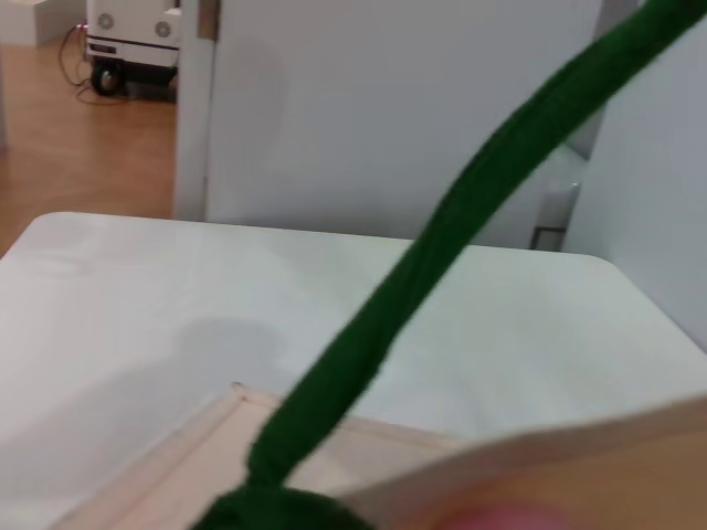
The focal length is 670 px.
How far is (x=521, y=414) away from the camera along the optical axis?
472mm

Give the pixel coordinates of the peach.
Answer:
(508, 519)

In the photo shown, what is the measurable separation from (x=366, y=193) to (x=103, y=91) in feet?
8.738

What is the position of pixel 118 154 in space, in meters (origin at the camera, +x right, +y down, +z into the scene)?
(-0.885, -0.412, 2.462)

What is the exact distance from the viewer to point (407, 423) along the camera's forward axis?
44.3cm

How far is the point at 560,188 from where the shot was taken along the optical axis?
81.8 centimetres

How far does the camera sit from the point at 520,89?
2.395ft

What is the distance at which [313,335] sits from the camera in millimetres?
528

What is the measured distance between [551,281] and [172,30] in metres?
2.604

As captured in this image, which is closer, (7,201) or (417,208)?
(417,208)

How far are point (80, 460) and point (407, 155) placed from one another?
480 millimetres

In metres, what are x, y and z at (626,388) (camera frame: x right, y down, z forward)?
(0.206, 0.094, 0.523)

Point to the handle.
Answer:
[442,243]

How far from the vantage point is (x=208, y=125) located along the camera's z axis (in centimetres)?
69.5

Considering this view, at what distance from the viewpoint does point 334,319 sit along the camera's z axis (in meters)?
0.554

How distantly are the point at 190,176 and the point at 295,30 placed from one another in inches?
7.41

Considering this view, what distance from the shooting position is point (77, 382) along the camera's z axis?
1.434ft

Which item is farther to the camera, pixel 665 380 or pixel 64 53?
pixel 64 53

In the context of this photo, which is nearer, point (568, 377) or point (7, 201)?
point (568, 377)
